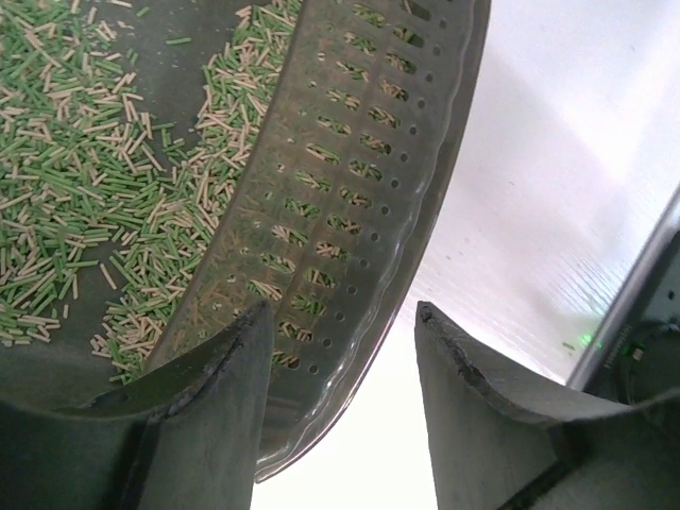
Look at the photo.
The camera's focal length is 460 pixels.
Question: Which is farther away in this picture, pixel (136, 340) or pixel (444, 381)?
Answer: pixel (136, 340)

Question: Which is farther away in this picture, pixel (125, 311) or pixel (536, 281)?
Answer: pixel (536, 281)

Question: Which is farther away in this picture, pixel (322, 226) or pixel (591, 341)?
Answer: pixel (591, 341)

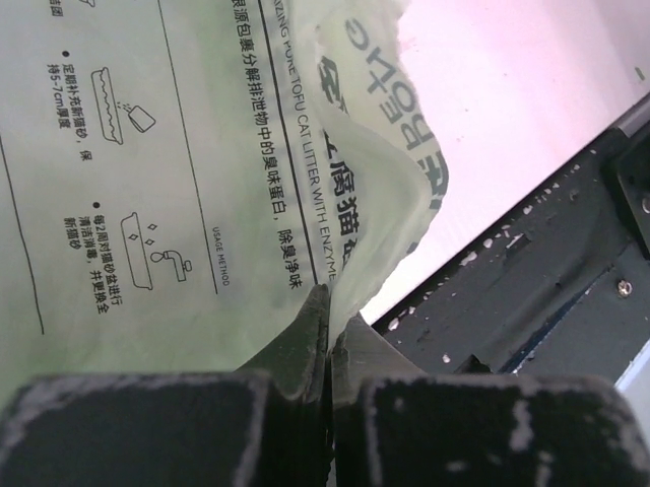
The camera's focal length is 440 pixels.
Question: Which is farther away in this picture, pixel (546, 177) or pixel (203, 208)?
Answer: pixel (546, 177)

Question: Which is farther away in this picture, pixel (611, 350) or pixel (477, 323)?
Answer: pixel (611, 350)

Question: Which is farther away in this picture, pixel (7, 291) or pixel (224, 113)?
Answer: pixel (224, 113)

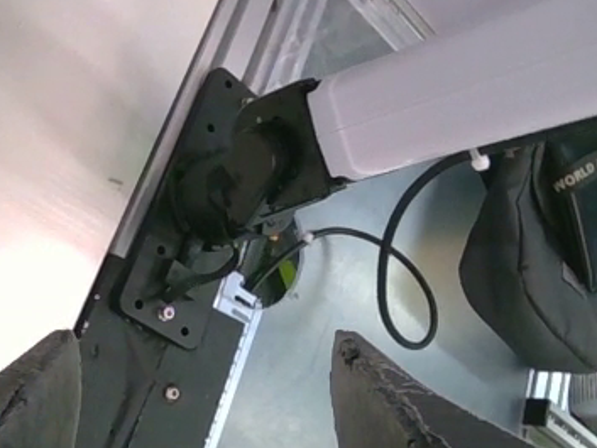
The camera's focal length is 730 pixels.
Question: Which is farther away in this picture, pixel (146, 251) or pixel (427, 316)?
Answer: pixel (427, 316)

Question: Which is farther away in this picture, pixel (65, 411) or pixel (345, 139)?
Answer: pixel (345, 139)

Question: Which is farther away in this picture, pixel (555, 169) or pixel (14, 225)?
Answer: pixel (555, 169)

